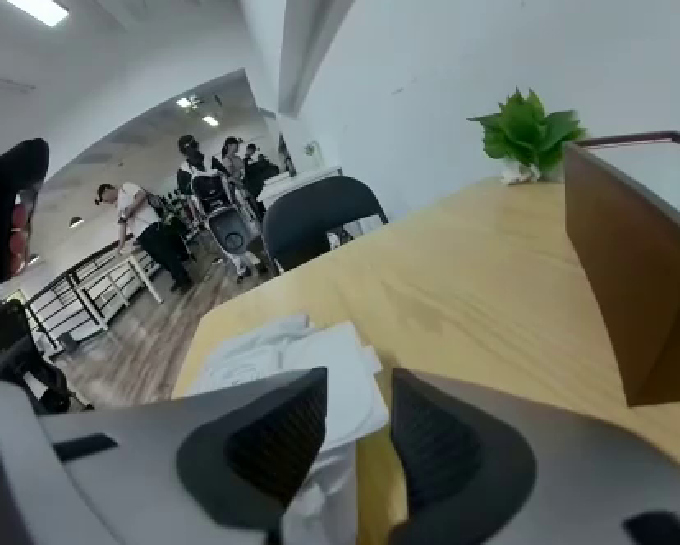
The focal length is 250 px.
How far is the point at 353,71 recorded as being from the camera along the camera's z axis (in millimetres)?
797

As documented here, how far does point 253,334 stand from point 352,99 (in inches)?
43.20

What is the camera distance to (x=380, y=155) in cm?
96.1

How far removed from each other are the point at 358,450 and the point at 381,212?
0.84 meters

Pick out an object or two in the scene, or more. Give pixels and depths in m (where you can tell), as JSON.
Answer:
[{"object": "small green plant", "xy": [528, 133], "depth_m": 0.291}, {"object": "pack", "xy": [352, 388]}]

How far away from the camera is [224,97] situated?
3632 mm

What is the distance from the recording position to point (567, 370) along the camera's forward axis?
0.11 m

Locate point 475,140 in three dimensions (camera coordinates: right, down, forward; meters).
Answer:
(0.296, -0.289, 0.454)

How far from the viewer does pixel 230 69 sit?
222.5cm

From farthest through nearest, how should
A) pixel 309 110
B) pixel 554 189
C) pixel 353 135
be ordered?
pixel 309 110 → pixel 353 135 → pixel 554 189

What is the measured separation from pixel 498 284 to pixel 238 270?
9.429ft

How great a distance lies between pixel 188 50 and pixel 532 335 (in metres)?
3.73

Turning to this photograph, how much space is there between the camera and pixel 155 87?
2.10m

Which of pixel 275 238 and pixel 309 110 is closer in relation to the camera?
pixel 275 238

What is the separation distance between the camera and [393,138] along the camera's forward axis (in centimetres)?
79.5

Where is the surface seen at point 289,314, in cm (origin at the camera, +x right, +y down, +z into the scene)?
(-6.1, 5.1, 30.1)

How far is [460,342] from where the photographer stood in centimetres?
17.0

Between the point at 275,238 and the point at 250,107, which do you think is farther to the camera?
the point at 250,107
